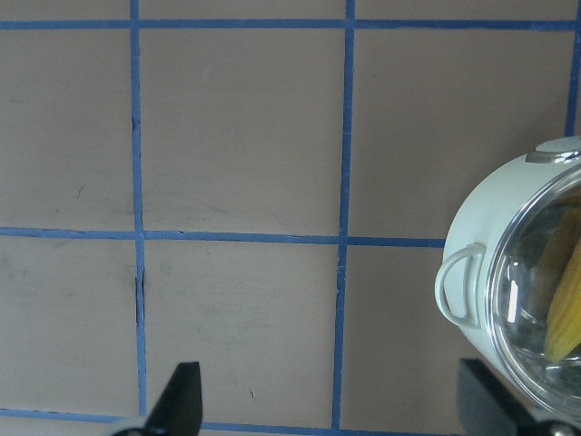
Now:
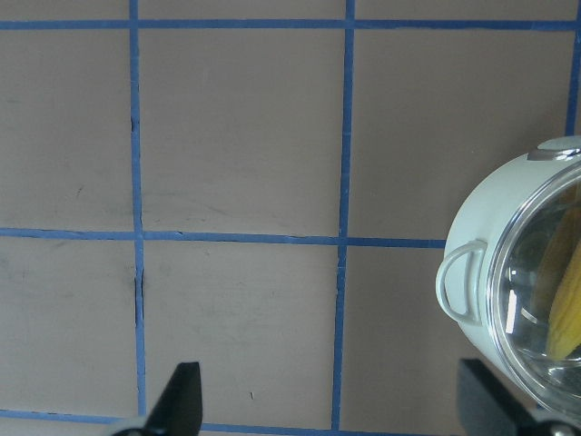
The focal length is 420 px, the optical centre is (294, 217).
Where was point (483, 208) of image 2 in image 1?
[482, 209]
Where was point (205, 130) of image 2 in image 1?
[206, 130]
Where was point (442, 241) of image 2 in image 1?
[441, 240]
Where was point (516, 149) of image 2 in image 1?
[516, 150]
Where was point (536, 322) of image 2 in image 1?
[534, 322]
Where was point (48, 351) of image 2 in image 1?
[49, 350]
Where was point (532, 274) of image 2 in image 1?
[531, 275]
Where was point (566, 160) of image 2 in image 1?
[564, 162]
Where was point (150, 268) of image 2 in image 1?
[150, 267]
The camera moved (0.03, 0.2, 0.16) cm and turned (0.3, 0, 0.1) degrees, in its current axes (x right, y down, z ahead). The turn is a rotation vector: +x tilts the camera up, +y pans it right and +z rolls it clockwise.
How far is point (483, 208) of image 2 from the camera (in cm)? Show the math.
Same point in image 1: (482, 209)
Lens distortion: small
Corrected for the turn = (482, 209) rotated by (-0.3, 0, -0.1) degrees = (482, 211)
Parallax in y = 211 - 208 = 3 px, too small to triangulate
Depth by eye ≈ 38.2 cm
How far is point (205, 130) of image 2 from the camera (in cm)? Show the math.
Same point in image 1: (206, 130)
Lens distortion: small
Corrected for the turn = (206, 130) rotated by (-0.3, 0, -0.1) degrees = (206, 132)
Parallax in y = 132 - 130 = 2 px, too small to triangulate
Depth by eye ≈ 47.5 cm
